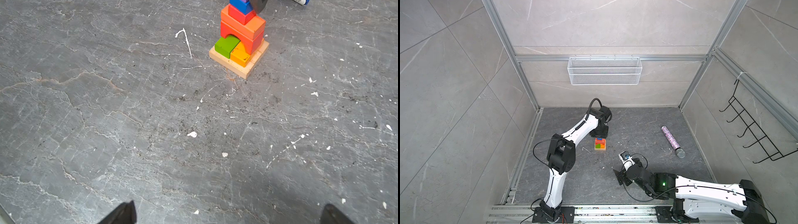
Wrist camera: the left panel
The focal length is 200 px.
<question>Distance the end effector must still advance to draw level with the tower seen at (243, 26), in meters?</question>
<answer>0.227 m from the fingertips.</answer>
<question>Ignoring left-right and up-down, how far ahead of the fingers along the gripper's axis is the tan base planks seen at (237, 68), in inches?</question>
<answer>Still 9.4 in.</answer>
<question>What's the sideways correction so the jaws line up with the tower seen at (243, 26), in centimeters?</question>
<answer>About 2.6 cm right, I think.</answer>
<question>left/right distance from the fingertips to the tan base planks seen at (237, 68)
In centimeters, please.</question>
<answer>2.0 cm right.</answer>
